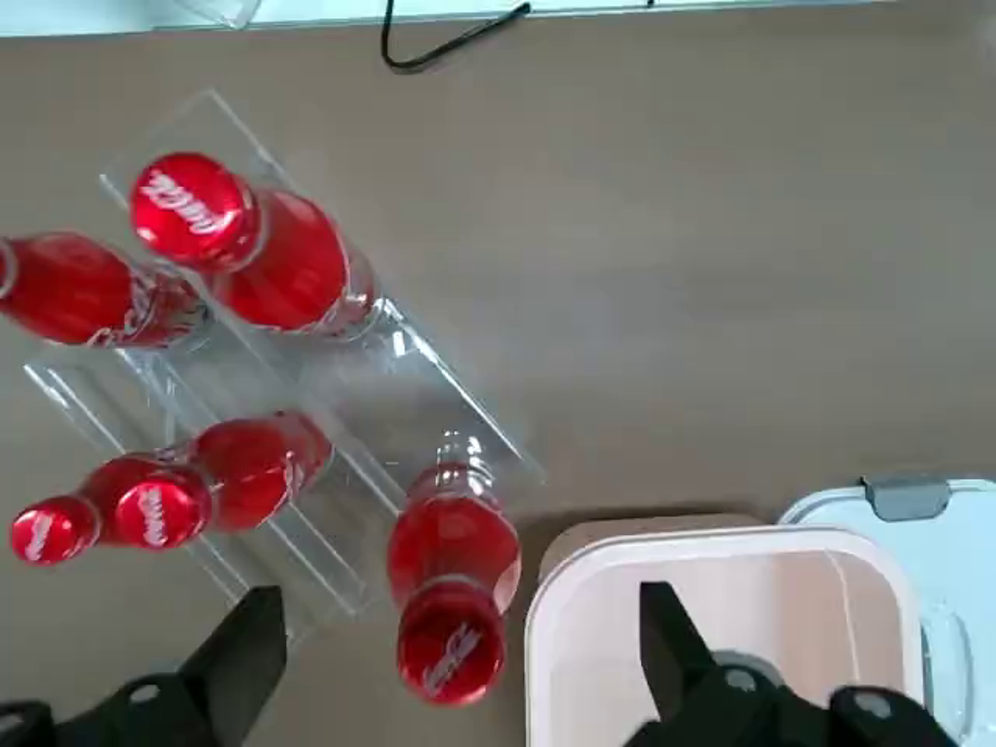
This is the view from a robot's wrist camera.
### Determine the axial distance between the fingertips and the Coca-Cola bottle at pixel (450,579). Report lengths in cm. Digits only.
1.6

